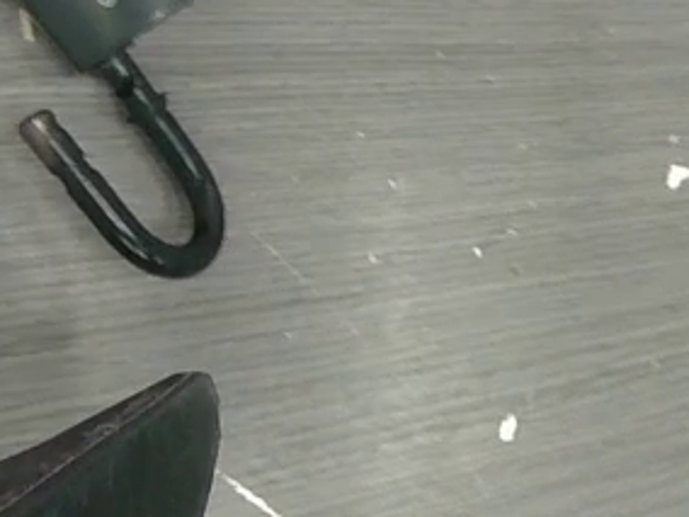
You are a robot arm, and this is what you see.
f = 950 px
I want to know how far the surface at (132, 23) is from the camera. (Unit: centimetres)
23.3 centimetres from the camera.
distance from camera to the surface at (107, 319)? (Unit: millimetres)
The depth is 255 millimetres.
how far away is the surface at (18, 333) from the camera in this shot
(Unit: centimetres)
Approximately 24.8 centimetres.
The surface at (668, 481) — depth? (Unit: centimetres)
Roughly 31.9 centimetres from the viewpoint.
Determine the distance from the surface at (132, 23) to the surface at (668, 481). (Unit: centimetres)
My estimate is 22.6 centimetres.
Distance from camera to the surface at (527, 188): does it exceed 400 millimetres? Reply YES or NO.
NO
